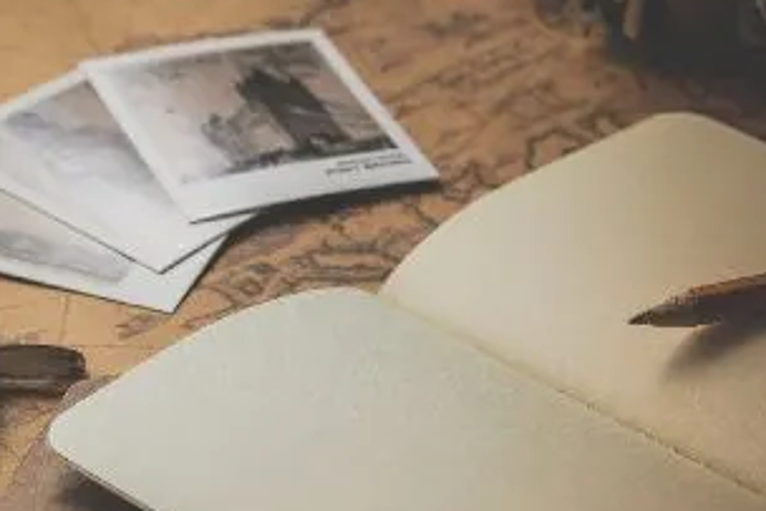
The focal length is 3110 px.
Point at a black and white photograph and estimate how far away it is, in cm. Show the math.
Location: (255, 122)
Edges: (99, 94), (437, 172)
Size in pixels = √((437 − 99)² + (172 − 94)²) = 347 px
True size ≈ 10.2 cm
Depth = focal length × true size / size in pixels = 3110 × 10.2 / 347 = 91.4 cm
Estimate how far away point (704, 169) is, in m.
0.840
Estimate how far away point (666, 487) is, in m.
0.718
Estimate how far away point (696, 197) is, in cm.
83.0
